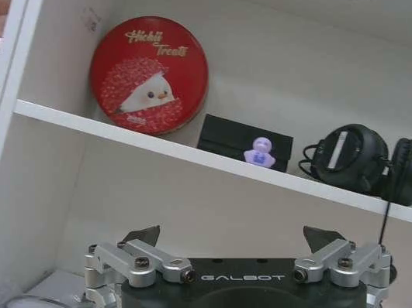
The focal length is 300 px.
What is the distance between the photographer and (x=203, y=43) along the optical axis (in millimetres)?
633

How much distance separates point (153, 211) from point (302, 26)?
0.496 metres

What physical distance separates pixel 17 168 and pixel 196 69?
330mm

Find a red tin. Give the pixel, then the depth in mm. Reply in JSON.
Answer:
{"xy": [149, 74], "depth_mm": 561}

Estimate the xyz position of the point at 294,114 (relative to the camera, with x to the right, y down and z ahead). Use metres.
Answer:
(0.183, -0.083, 0.624)

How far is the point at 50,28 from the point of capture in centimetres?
43.4

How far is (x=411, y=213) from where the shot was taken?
1.241ft

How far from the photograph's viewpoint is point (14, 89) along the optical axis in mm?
404

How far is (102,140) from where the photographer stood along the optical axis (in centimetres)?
64.2

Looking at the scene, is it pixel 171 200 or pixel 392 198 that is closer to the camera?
pixel 392 198

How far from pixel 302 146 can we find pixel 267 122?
3.47 inches

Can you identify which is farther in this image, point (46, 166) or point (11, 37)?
point (46, 166)

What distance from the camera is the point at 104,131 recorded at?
401 mm

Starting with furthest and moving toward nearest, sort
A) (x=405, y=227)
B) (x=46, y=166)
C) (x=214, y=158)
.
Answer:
(x=405, y=227) → (x=46, y=166) → (x=214, y=158)

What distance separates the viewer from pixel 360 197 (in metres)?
0.381

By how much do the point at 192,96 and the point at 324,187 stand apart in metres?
0.288

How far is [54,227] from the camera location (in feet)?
1.973

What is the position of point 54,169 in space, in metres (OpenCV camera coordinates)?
(-0.268, 0.029, 0.546)
